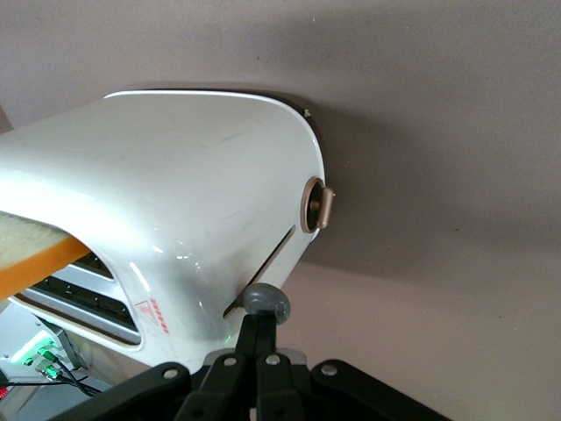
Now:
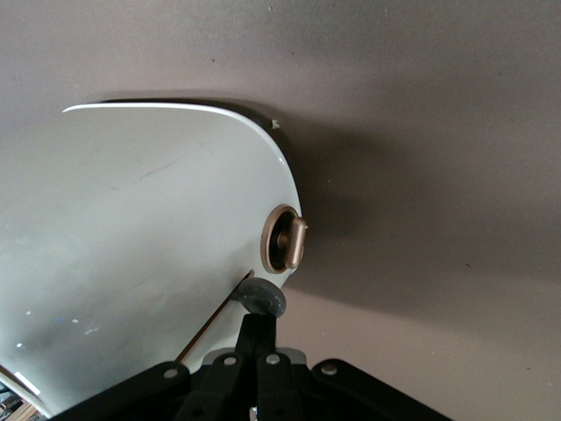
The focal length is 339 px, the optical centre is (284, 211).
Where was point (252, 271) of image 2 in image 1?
[293, 227]
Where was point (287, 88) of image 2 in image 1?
[320, 83]
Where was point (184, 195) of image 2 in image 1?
[253, 157]
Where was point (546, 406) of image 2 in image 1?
[512, 349]
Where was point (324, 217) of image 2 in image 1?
[341, 193]
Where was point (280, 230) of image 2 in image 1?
[312, 197]
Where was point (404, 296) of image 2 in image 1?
[403, 260]
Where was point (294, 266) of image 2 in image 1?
[323, 226]
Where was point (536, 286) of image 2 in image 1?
[508, 244]
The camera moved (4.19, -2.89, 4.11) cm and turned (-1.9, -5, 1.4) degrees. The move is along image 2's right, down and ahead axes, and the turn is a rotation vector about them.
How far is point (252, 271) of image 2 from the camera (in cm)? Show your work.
Match in image 1: (293, 227)
Lens distortion: small
With the camera's turn undone = (293, 227) rotated by (1.9, 5, -1.4) degrees = (323, 215)
Disparity in x = 323 - 252 = 71 px
Pixels from centre = 323 - 284 = 39 px
Depth = (focal length × move right - pixels from centre × move ahead) / disparity = (339 × 4.19 - 39 × 4.11) / 71 = (1420.41 - 160.29) / 71 = 1260.12 / 71 = 17.7 cm
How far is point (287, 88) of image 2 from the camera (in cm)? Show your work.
Match in image 1: (320, 83)
Lens distortion: small
With the camera's turn undone = (320, 83) rotated by (1.9, 5, -1.4) degrees = (348, 67)
Disparity in x = 348 - 287 = 61 px
Pixels from centre = 348 - 284 = 64 px
Depth = (focal length × move right - pixels from centre × move ahead) / disparity = (339 × 4.19 - 64 × 4.11) / 61 = (1420.41 - 263.04) / 61 = 1157.37 / 61 = 19.0 cm
